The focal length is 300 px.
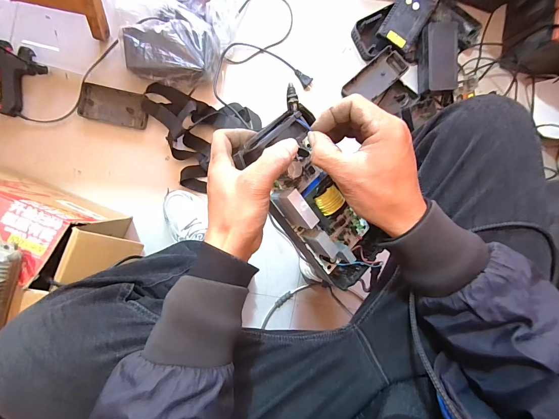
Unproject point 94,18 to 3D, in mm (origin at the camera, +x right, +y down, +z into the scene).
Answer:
(-405, -417, 648)

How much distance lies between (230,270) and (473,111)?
33.5 centimetres

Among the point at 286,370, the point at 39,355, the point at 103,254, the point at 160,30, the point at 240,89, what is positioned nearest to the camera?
the point at 39,355

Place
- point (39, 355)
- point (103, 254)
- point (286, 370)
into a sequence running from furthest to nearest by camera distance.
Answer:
point (103, 254) → point (286, 370) → point (39, 355)

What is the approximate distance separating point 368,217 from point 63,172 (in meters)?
0.753

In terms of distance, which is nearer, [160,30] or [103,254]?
[103,254]

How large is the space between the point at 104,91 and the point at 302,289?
699mm

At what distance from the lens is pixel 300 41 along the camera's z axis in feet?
2.543

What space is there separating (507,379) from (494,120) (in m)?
0.267

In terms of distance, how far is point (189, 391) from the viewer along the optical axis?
236 mm

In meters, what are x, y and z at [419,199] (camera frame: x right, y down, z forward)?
(0.127, -0.009, 0.268)

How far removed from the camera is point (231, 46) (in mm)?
727

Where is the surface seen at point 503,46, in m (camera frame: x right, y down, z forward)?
(0.637, -0.465, 0.844)

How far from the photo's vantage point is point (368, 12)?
0.771 metres

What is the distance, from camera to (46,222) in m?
0.465

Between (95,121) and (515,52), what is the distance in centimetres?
108.6

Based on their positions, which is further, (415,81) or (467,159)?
(415,81)

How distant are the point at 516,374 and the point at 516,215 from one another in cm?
16.7

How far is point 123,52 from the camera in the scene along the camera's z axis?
26.01 inches

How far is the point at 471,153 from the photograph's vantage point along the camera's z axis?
0.350 metres

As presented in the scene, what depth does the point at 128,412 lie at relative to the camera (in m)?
0.228

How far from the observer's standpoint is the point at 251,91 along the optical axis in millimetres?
763

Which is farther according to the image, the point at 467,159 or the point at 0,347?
the point at 467,159
